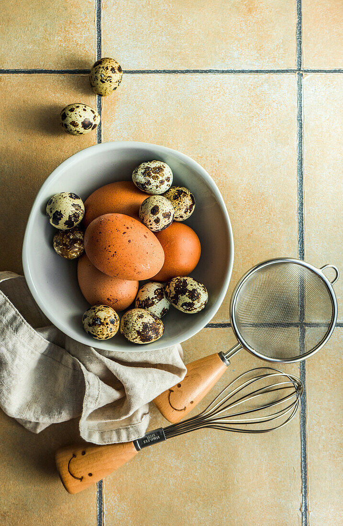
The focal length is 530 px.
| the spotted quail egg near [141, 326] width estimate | 1.0 inches |
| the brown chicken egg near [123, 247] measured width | 1.6 inches |
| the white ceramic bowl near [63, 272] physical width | 6.0 inches |
